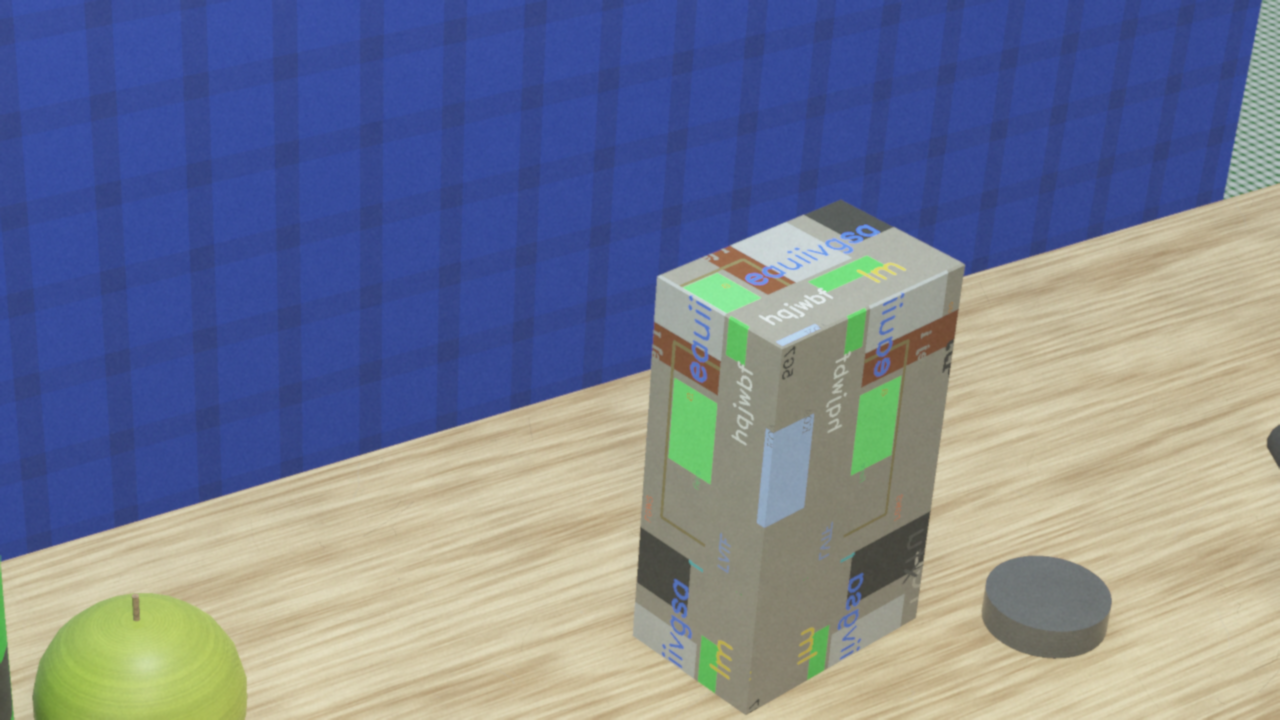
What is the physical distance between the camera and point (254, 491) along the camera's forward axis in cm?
110.5

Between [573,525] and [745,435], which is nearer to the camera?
[745,435]

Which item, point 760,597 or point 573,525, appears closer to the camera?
point 760,597

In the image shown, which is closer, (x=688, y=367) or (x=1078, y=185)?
(x=688, y=367)

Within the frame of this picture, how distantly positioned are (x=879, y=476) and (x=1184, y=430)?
0.248m

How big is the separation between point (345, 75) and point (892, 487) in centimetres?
47.3

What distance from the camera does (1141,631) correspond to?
1057mm

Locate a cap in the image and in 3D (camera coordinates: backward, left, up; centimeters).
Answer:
(1046,606), at (-104.5, -16.0, -9.7)

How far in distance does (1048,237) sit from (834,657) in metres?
0.749

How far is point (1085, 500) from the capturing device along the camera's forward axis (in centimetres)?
113.4

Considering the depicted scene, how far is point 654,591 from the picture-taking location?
39.93 inches

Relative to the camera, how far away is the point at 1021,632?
1.036 meters

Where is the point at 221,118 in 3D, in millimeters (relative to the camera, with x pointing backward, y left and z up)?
(-1326, 209, 121)

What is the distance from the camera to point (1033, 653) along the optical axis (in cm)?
103.8

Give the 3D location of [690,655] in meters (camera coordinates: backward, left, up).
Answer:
(-1.011, -0.019, -0.112)

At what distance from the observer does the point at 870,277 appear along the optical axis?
95.7 centimetres

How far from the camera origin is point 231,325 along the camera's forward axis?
139.1 centimetres

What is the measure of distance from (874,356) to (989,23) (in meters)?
0.686
